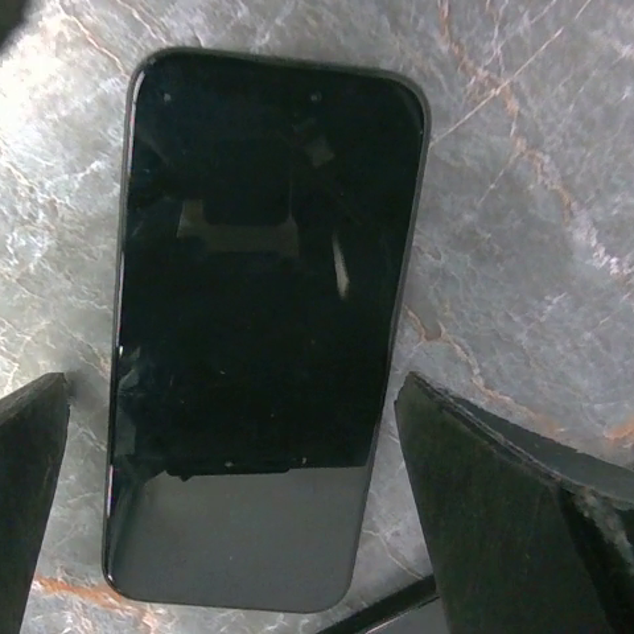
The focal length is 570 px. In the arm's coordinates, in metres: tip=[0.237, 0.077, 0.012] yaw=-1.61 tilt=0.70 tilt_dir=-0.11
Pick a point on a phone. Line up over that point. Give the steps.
Phone: at (276, 145)
Going straight down, the gripper lands at: (231, 383)
Error right in the image ≈ 0.011 m
Error up in the image ≈ 0.059 m
Image right, in the arm's axes = (cos(yaw), sin(yaw)) = (cos(-1.61), sin(-1.61)) = (-0.039, -0.999)
Image up, in the arm's axes = (-sin(yaw), cos(yaw)) = (0.999, -0.039)
Move = error right × image right + error up × image up = 0.011 × (-0.039, -0.999) + 0.059 × (0.999, -0.039) = (0.059, -0.013) m
Target = tip + move = (0.237, 0.077) + (0.059, -0.013) = (0.296, 0.064) m
Distance to move = √(0.059² + (-0.013)²) = 0.060 m
Lined up before moving (within 0.02 m)? 0.060 ≥ 0.02, so no
